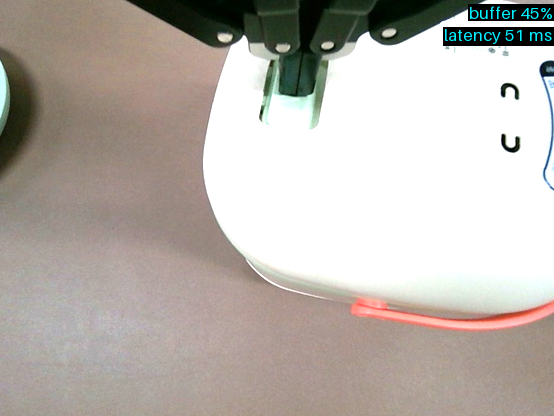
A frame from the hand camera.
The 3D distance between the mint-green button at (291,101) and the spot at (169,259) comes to 21.4 centimetres.
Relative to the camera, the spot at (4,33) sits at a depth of 37.6 centimetres.
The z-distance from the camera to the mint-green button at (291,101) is 15.2 centimetres.
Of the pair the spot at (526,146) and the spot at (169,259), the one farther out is the spot at (169,259).
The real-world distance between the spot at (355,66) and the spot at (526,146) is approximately 8.0 centimetres.
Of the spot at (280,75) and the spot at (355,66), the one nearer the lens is the spot at (280,75).
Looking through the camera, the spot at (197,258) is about 31.6 centimetres away.
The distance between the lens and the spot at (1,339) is 29.3 centimetres.
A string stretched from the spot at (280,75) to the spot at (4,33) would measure 41.2 centimetres.
